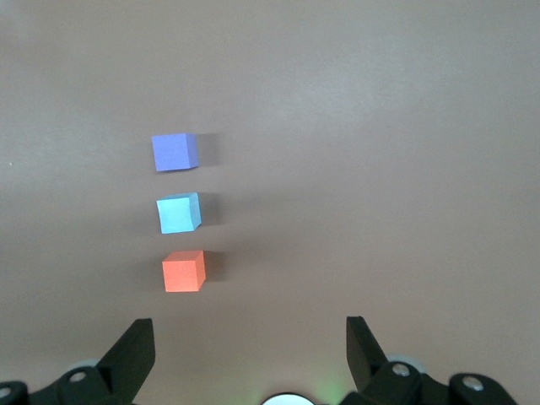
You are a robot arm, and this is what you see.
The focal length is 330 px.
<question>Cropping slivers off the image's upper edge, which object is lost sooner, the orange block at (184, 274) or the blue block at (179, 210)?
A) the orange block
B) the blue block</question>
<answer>B</answer>
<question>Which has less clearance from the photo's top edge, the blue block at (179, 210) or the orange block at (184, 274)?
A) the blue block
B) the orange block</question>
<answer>A</answer>
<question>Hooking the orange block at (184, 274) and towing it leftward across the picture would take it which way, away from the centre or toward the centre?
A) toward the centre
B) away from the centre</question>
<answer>B</answer>
